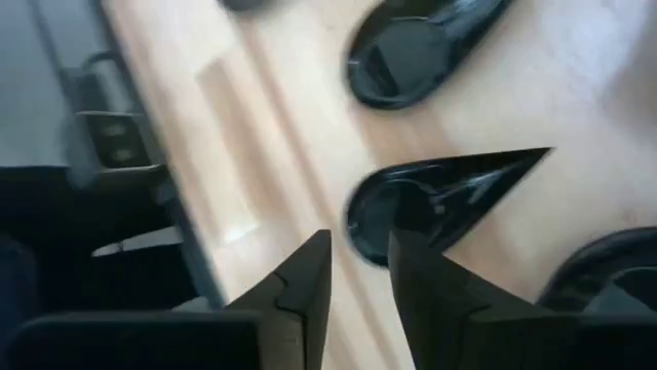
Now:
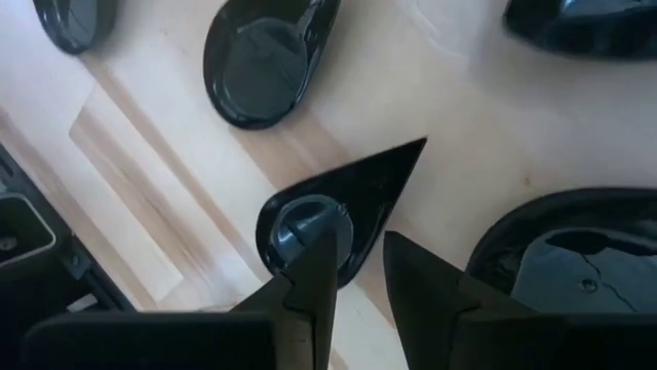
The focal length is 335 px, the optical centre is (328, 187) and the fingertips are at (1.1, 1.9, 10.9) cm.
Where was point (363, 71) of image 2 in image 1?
[495, 80]
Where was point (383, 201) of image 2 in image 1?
[483, 198]
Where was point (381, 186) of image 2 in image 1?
[485, 184]
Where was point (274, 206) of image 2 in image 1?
[370, 181]
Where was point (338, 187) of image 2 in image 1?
[439, 177]
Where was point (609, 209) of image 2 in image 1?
out of view
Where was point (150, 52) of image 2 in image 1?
[299, 22]
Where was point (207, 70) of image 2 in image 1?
[353, 45]
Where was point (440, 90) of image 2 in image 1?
[568, 113]
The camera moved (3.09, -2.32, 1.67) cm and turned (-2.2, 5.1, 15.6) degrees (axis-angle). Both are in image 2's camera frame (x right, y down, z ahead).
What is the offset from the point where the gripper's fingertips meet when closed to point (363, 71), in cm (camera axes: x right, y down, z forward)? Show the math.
Same point in image 1: (495, 80)
Lens distortion: small
Without the rotation = (495, 80) rotated by (2.2, -5.1, -15.6) degrees = (426, 33)
Parallax in x = 426 − 363 = 63 px
Pixels from centre = 426 − 328 = 98 px
Depth = (focal length × move right − pixels from centre × move ahead) ÷ parallax = (335 × 3.09 − 98 × 1.67) ÷ 63 = (1035.15 − 163.66) ÷ 63 = 871.49 ÷ 63 = 13.8 cm
Right of the camera = (x − centre x) × depth ÷ focal length = (363 − 328) × 13.8 ÷ 335 = 1.4 cm
Down from the camera = (y − centre y) × depth ÷ focal length = (71 − 187) × 13.8 ÷ 335 = -4.8 cm
Offset = (right, down, depth) − fingertips = (1.4, -4.8, 13.8) − (1.1, 1.9, 10.9) = (0.3, -6.7, 2.9) cm
Between the fingers? no
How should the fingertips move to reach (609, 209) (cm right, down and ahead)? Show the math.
Same point in image 1: out of view, so can't triangulate
Depth ≈ 10.7 cm
Right of the camera = (x − centre x) × depth ÷ focal length = (609 − 328) × 10.7 ÷ 335 = 9.0 cm
Down from the camera = (y − centre y) × depth ÷ focal length = (209 − 187) × 10.7 ÷ 335 = 0.7 cm
Offset = (right, down, depth) − fingertips = (9.0, 0.7, 10.7) − (1.1, 1.9, 10.9) = (7.9, -1.2, -0.2) cm
Between the fingers? no
